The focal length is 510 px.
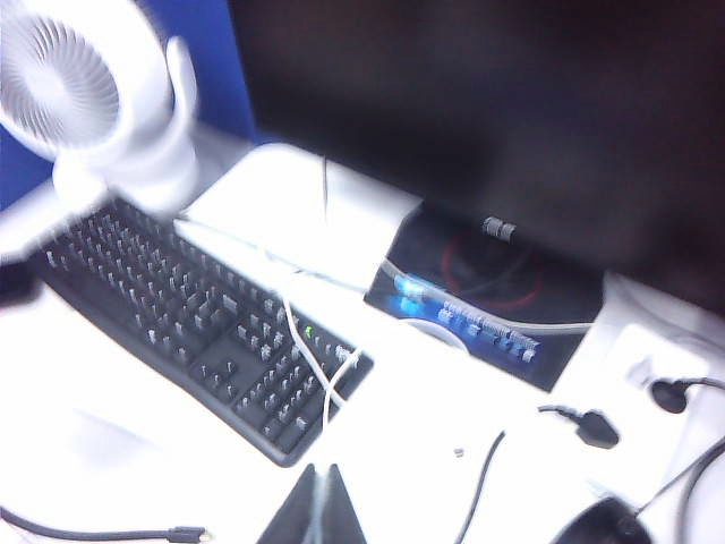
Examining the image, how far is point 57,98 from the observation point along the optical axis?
63.8cm

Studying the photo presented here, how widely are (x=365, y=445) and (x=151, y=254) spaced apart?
356 millimetres

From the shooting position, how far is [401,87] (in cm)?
46.2

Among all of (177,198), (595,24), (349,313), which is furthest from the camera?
(177,198)

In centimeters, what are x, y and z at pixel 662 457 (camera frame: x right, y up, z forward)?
(28.1, -17.9, 49.6)

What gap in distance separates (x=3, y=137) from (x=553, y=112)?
0.704 meters

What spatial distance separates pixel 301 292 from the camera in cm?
64.3

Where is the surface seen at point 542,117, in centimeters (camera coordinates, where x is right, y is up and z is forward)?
(13.8, 12.2, 41.2)

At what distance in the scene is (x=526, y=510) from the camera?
490 millimetres

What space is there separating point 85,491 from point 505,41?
1.807 feet

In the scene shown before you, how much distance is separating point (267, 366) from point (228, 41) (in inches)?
18.25

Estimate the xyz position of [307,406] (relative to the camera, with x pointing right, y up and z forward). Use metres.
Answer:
(-0.064, -0.141, 0.535)

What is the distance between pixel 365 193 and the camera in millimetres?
761

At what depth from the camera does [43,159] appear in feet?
2.503

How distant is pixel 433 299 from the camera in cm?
63.2

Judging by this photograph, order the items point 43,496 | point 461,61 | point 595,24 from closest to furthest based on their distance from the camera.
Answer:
point 595,24
point 461,61
point 43,496

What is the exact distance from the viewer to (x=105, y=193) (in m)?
0.730

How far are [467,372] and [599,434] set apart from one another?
0.477 ft

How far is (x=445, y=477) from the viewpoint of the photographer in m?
0.508

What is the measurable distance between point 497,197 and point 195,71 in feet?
1.783

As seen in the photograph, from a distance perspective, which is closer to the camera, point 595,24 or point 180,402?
point 595,24

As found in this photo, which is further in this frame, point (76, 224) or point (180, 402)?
point (76, 224)

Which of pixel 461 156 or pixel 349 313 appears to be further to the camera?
pixel 349 313
